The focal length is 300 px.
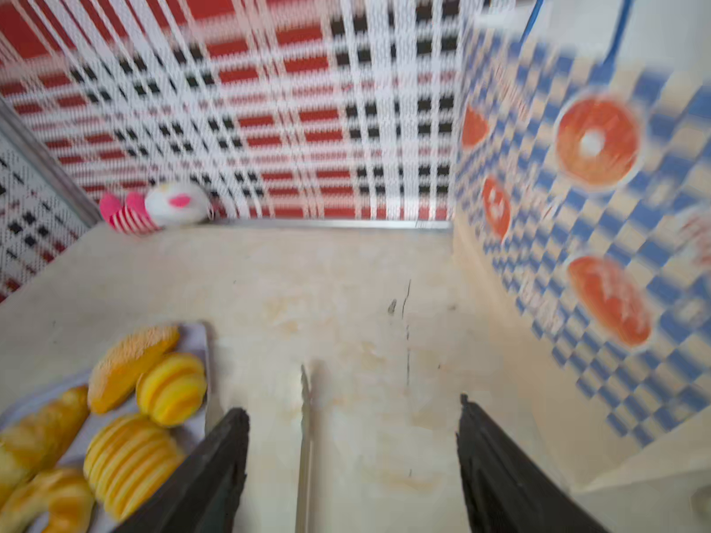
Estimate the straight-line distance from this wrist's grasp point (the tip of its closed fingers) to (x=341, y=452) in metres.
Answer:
0.239

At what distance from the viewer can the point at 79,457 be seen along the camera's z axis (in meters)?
0.338

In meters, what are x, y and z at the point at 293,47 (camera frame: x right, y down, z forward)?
(-0.086, -0.286, 0.409)

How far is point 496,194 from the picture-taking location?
0.262m

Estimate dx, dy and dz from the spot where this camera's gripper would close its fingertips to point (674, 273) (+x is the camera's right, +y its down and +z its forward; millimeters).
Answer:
(148, -46, 43)

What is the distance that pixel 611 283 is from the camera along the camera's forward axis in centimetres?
17.0

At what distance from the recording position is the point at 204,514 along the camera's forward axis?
72 millimetres

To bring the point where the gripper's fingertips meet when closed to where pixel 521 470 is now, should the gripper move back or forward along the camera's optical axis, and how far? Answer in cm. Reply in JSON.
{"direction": "back", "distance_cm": 2.5}

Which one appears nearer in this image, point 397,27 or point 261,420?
point 261,420

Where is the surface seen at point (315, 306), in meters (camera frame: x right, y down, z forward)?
(-0.057, 0.053, 0.428)

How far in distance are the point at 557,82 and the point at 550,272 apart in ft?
0.378

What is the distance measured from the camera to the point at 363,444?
300 millimetres

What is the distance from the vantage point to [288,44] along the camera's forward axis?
0.407 metres

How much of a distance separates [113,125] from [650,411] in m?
0.815

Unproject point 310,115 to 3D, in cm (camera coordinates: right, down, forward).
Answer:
(-7.2, -22.8, 47.5)

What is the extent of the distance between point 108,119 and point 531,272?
73.8 centimetres

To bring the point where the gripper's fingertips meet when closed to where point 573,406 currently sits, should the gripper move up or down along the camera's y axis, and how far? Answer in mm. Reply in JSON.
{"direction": "down", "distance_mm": 52}

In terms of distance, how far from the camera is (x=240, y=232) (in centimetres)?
58.3

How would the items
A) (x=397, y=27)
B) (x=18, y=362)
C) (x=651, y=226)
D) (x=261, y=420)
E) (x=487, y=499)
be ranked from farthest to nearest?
(x=18, y=362) → (x=397, y=27) → (x=261, y=420) → (x=651, y=226) → (x=487, y=499)

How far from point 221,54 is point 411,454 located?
547mm

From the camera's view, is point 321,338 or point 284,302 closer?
point 321,338

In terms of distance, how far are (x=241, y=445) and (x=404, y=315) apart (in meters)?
0.317

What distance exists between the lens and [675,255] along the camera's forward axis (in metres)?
0.136

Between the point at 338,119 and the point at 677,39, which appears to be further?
the point at 338,119

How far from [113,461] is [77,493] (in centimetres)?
5.2

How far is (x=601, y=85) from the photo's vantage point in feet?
0.480

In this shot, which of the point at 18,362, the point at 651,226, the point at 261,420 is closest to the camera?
the point at 651,226
